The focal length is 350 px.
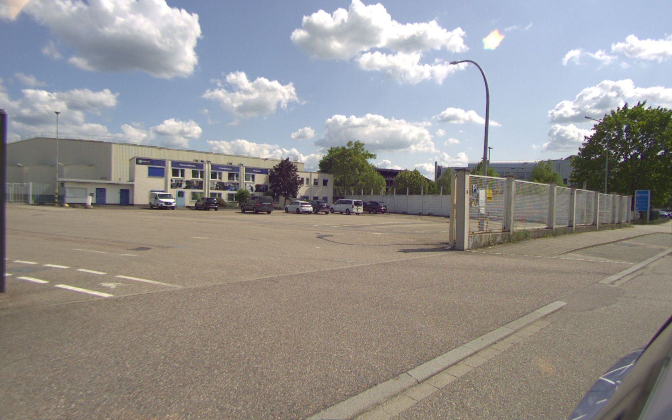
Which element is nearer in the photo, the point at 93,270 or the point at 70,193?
the point at 93,270

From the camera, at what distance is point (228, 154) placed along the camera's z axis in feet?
214

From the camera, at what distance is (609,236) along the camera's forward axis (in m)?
16.6

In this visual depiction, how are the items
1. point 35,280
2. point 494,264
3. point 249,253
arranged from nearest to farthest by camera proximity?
1. point 35,280
2. point 494,264
3. point 249,253

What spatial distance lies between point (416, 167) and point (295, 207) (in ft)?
115

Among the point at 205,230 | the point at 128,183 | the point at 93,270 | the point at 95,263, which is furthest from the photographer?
the point at 128,183

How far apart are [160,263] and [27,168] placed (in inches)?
2739

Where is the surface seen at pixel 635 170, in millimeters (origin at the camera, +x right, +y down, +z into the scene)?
(30644, -3421, 35016)

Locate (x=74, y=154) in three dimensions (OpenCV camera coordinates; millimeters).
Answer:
(-42720, -8175, 57711)

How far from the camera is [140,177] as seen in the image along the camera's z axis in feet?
148

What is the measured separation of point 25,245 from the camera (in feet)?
33.2

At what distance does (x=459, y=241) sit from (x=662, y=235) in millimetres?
17466

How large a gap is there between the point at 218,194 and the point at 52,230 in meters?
37.2

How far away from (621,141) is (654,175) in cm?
445

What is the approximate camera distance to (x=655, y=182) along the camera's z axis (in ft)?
113

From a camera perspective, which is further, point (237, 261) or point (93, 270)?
point (237, 261)

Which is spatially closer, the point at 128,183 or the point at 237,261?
the point at 237,261

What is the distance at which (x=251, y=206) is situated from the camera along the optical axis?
119ft

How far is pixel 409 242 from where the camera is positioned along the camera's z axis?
1284 centimetres

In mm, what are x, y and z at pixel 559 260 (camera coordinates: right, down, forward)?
(6435, 1474, 9818)

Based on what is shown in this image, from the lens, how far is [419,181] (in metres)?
65.6

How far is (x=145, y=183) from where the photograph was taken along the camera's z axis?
45545 mm

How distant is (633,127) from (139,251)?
4647 centimetres
